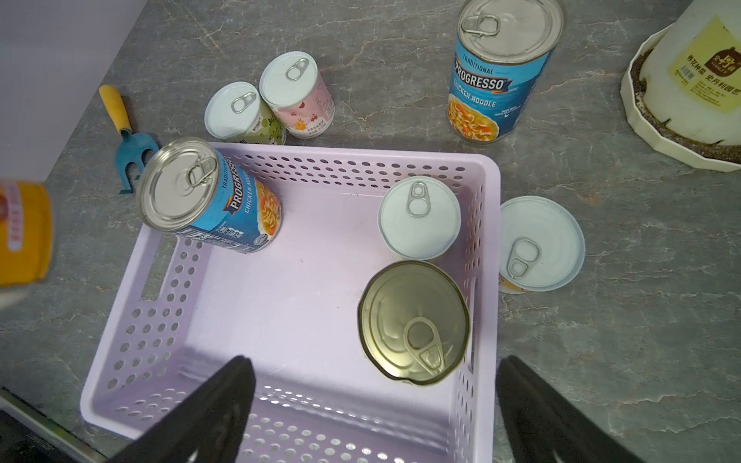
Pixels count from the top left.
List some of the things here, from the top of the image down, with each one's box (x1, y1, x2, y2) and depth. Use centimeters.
- blue soup can: [447, 0, 564, 142]; 21.3 cm
- small pink can: [259, 51, 335, 139]; 30.6 cm
- white lidded can: [204, 82, 286, 145]; 30.9 cm
- blue garden hand fork: [99, 85, 159, 194]; 40.1 cm
- blue soup can: [136, 137, 282, 253]; 22.5 cm
- light purple plastic basket: [81, 144, 500, 463]; 29.9 cm
- white lidded can: [378, 176, 461, 260]; 23.4 cm
- white lidded can: [499, 196, 585, 294]; 21.4 cm
- small green can: [358, 260, 470, 385]; 17.3 cm

